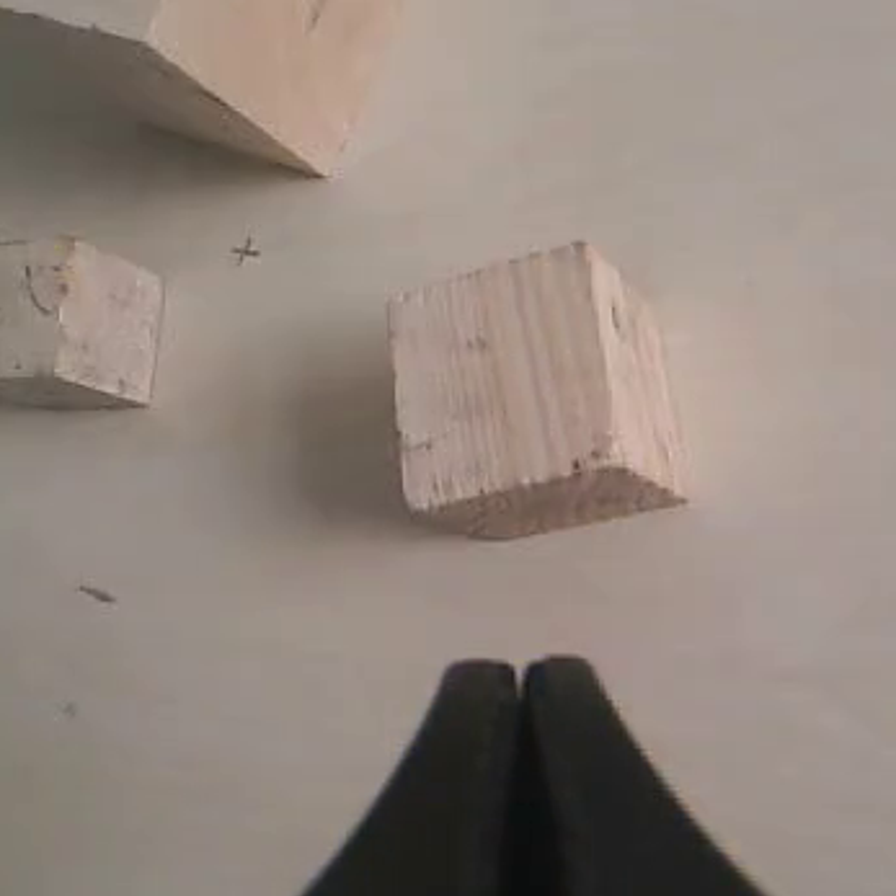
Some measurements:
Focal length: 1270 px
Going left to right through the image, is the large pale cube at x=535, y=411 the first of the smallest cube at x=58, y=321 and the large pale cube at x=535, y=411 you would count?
no
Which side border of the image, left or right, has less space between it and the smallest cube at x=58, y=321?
left
